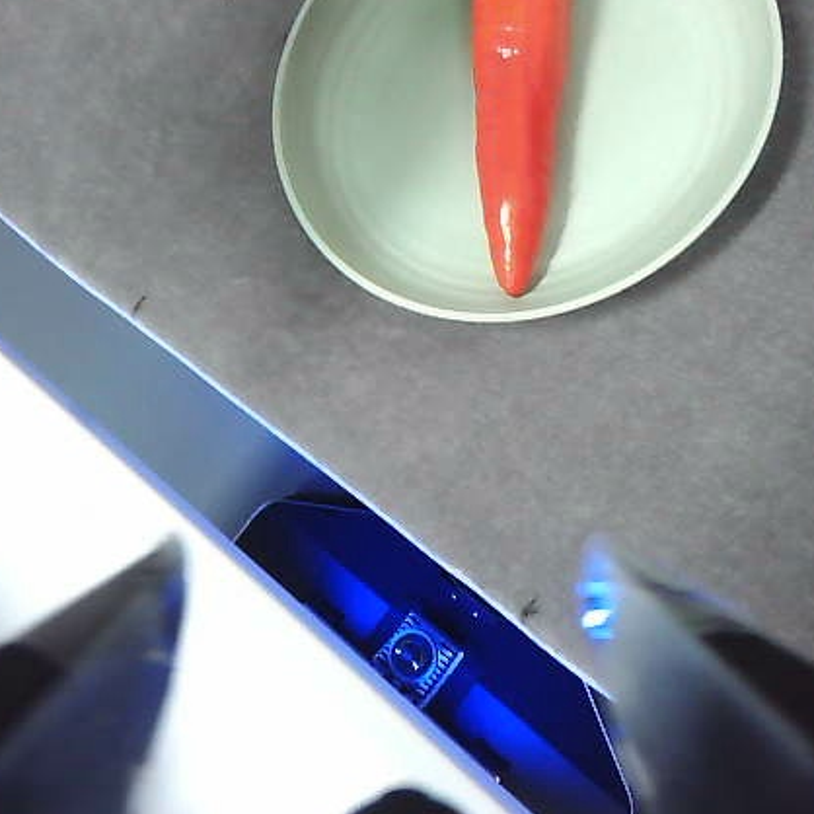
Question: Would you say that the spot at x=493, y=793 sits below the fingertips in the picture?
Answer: Yes.

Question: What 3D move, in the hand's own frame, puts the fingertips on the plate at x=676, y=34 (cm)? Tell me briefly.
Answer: Approximately 11.4 cm right, 7.9 cm up and 26.2 cm forward.

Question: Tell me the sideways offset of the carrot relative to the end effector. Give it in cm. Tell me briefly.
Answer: 4.9 cm right to line up with the carrot.

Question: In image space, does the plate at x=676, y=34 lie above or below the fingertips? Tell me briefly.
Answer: In the camera image, the plate at x=676, y=34 is above the fingertips.

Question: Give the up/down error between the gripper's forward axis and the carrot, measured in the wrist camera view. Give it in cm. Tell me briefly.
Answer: 9.0 cm up in the tool frame.

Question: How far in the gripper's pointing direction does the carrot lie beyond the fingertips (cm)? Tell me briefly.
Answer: Roughly 24.7 cm.

